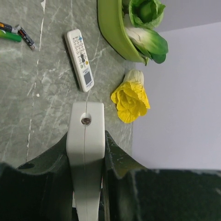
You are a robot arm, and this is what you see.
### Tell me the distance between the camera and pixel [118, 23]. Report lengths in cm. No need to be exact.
approximately 46cm

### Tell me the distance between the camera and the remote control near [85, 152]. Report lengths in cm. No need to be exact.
approximately 9cm

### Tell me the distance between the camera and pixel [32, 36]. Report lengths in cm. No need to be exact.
approximately 29cm

